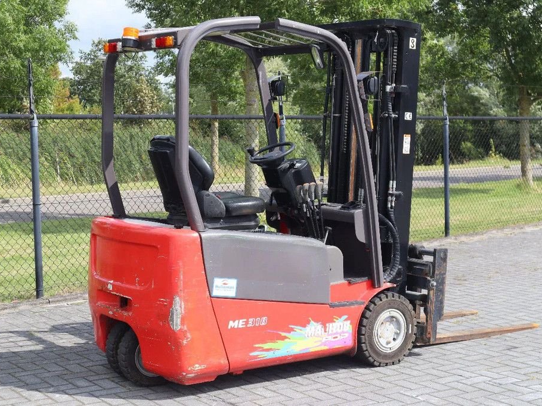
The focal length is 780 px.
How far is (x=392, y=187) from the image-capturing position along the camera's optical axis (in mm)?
6488

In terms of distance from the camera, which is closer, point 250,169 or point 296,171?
point 296,171

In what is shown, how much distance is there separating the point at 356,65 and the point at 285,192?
1382 mm

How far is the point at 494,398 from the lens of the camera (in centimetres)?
540

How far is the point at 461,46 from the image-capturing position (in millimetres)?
24449

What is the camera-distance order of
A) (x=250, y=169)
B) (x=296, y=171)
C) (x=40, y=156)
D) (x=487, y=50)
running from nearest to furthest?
(x=296, y=171) < (x=250, y=169) < (x=40, y=156) < (x=487, y=50)

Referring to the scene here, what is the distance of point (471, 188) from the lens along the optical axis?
23.1 meters

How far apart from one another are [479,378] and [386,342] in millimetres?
768

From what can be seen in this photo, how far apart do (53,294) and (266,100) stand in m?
3.68

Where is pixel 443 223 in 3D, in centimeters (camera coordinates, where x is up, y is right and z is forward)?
(-41, 342, 1546)

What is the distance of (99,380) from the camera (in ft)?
19.5

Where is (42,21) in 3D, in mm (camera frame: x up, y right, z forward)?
(6159, -7766, 26678)

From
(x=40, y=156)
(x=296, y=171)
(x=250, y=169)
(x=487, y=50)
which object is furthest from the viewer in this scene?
(x=487, y=50)

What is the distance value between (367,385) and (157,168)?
2.21 meters

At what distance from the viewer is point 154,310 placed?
208 inches

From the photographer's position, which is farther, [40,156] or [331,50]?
[40,156]

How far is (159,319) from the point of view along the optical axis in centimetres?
525

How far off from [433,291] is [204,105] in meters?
16.7

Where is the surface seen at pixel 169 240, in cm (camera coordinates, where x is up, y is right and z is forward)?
(-25, -67, 517)

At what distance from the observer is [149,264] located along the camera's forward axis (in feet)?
17.4

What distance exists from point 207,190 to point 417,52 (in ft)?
7.37

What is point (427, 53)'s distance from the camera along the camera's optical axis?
82.9 ft
